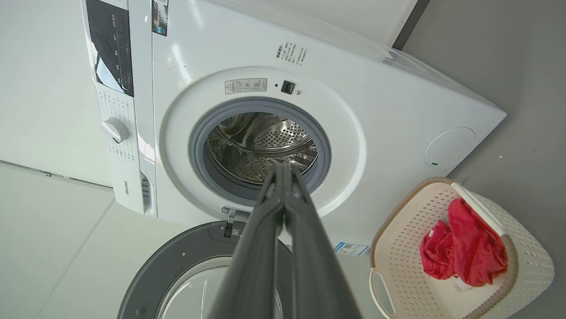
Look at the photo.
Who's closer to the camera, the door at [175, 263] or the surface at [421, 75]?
The surface at [421, 75]
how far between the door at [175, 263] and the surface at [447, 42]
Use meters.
1.034 metres
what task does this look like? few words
Probably loading laundry into the washer
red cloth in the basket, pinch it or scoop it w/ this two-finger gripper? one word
Pinch
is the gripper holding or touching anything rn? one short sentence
No, the gripper looks empty.
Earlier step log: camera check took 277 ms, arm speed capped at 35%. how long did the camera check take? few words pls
277 ms
